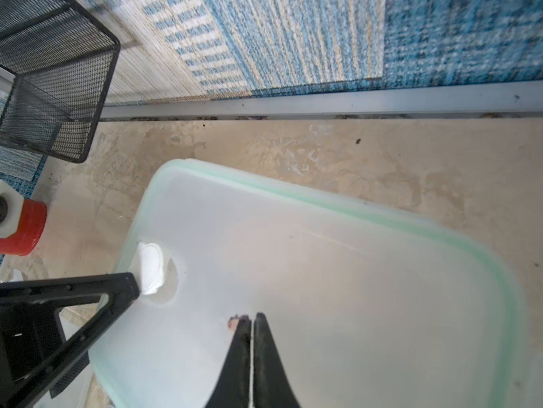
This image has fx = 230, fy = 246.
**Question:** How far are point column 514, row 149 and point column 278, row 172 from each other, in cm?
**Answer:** 15.1 cm

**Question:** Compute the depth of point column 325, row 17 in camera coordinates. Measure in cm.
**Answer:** 17.1 cm

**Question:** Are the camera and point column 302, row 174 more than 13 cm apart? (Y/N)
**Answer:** Y

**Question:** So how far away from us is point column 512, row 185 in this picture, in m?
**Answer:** 0.146 m

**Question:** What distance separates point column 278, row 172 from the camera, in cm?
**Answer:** 20.9 cm

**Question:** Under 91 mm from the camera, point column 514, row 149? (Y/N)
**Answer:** N

